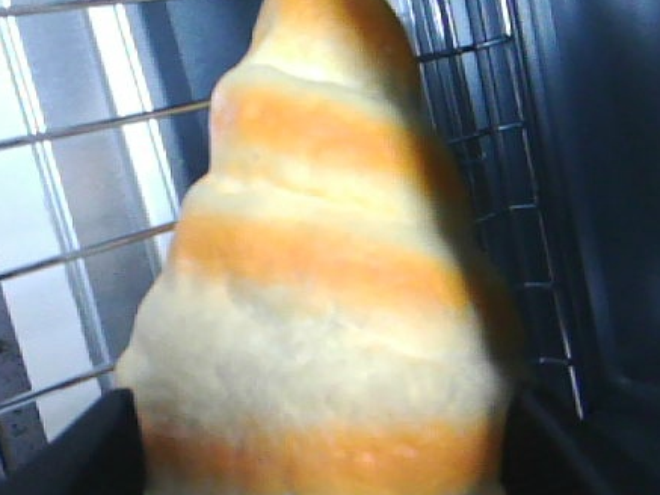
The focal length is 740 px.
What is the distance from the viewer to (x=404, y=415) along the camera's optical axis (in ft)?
0.34

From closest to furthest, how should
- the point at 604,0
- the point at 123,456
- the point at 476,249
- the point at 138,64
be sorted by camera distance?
the point at 123,456 < the point at 476,249 < the point at 138,64 < the point at 604,0

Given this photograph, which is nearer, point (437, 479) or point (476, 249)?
point (437, 479)

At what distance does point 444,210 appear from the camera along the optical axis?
120mm

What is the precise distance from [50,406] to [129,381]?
0.257 feet

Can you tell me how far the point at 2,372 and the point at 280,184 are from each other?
0.429 feet

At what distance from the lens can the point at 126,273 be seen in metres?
0.19

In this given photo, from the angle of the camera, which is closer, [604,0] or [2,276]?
[2,276]

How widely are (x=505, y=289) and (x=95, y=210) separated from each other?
111 millimetres

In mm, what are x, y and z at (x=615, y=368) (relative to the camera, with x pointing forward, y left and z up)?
(307, -118, -50)

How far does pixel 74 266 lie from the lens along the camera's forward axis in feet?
0.61

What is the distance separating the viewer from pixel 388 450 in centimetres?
10.2

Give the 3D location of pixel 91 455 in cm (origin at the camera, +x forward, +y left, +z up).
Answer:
(9.2, 2.9, -2.6)

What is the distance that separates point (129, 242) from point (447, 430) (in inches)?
4.62

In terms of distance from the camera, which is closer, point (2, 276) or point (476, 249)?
point (476, 249)

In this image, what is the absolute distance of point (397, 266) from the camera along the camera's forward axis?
0.11 m

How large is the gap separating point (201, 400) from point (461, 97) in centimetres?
19.9

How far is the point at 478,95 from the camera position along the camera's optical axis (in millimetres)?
282

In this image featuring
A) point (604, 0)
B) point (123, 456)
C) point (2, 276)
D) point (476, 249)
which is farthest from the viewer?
point (604, 0)

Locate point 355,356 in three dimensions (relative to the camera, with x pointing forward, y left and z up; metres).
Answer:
(0.106, -0.004, -0.016)

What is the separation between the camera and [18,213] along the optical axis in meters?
0.18

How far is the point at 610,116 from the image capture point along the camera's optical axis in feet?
0.92

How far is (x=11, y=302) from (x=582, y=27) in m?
0.22
